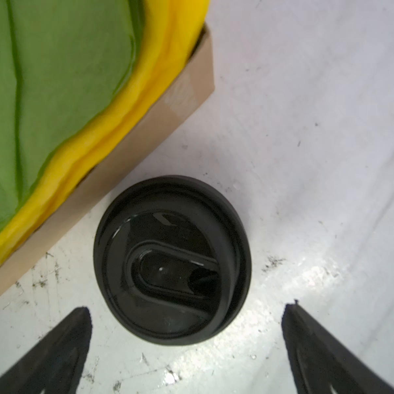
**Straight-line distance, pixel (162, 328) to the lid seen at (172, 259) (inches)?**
1.4 in

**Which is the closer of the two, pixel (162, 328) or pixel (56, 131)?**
pixel (56, 131)

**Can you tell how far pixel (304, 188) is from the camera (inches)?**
5.0 in

